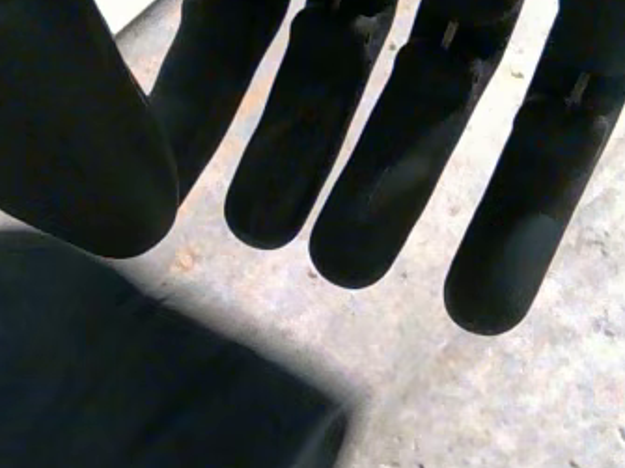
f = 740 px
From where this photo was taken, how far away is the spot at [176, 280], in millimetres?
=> Its depth is about 780 millimetres.
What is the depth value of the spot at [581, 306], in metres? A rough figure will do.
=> It's 0.68 metres away.
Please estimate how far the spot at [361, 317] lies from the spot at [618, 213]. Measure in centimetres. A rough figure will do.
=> It comes to 26 centimetres.
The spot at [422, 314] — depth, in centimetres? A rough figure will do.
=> Looks like 71 centimetres.
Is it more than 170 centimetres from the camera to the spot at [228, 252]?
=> no
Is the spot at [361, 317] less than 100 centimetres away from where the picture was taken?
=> yes
